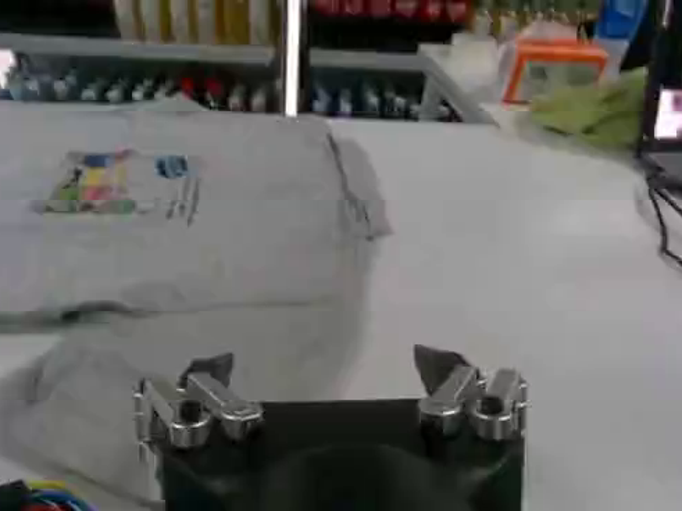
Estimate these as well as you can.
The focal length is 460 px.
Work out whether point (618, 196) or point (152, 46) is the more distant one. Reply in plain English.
Looking at point (618, 196) and point (152, 46), the one further back is point (152, 46).
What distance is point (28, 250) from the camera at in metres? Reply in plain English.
Point (28, 250) is at a depth of 0.347 metres.
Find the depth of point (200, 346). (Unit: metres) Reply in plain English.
Along the camera's viewing axis, point (200, 346) is 0.301 metres out.
